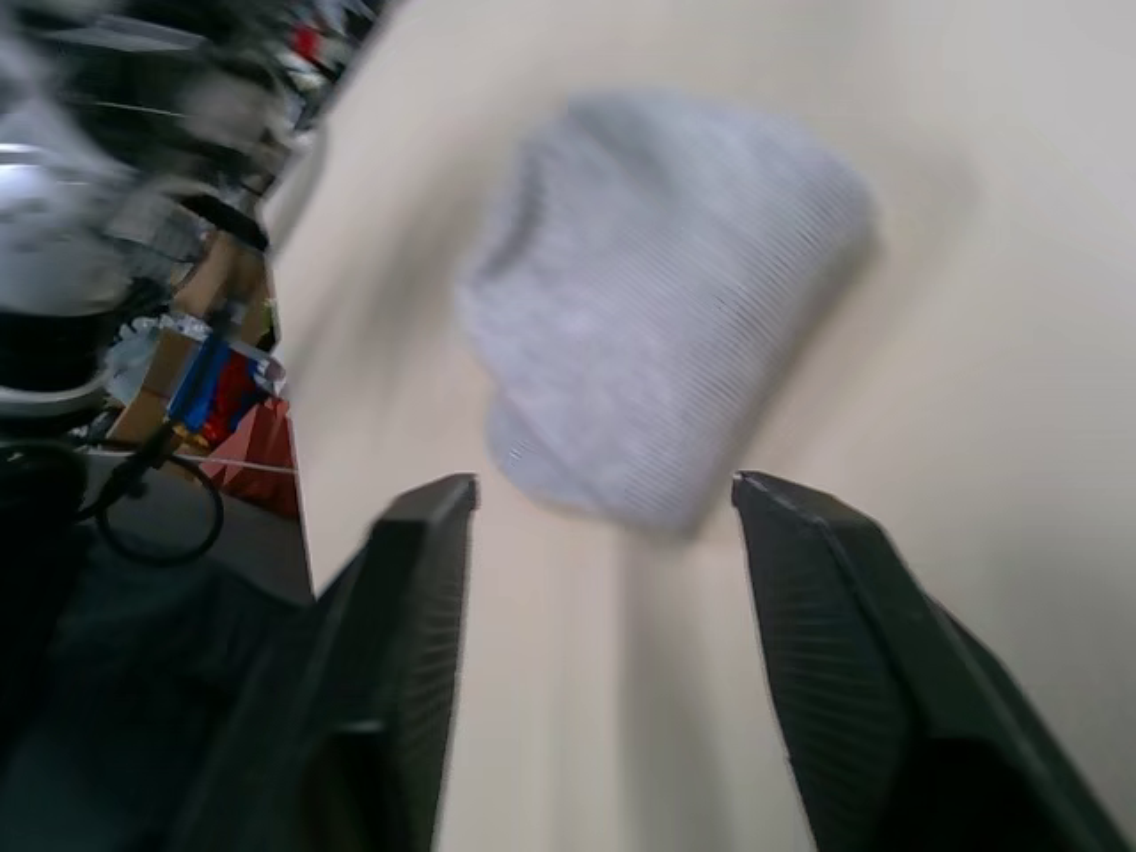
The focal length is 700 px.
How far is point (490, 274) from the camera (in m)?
0.199
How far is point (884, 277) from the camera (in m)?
0.141
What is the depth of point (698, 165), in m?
0.157
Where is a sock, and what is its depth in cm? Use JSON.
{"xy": [666, 338], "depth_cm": 15.2}
